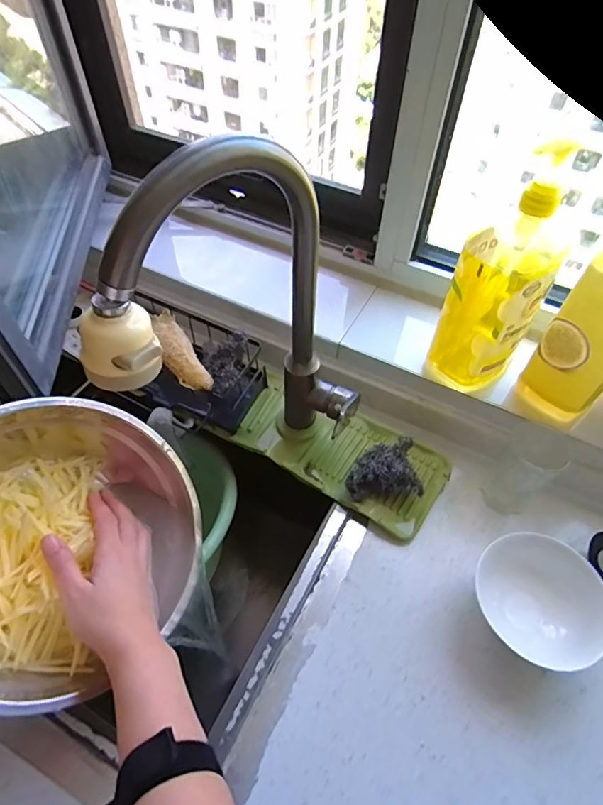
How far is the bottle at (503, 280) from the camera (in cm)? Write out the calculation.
Edges: (578, 141), (443, 385)
Real size ≈ 29.9 cm
Size in pixels = sqrt((578 - 443)^2 + (385 - 141)^2) = 279 px
Focal length ≈ 470 px
Distance = focal length * real size / size in pixels = 470 * 29.9 / 279 = 50.4 cm
